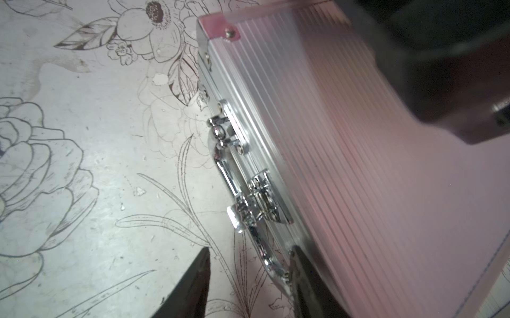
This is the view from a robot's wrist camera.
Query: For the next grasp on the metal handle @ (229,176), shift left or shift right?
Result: Hmm, left.
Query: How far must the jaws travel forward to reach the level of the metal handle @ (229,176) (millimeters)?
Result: Something like 48 millimeters.
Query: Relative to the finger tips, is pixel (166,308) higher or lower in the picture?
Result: In the picture, pixel (166,308) appears lower than the finger tips.
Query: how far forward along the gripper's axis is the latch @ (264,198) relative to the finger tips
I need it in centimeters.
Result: Close to 2.0 centimeters.
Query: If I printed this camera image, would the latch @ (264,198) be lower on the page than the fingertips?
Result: No.
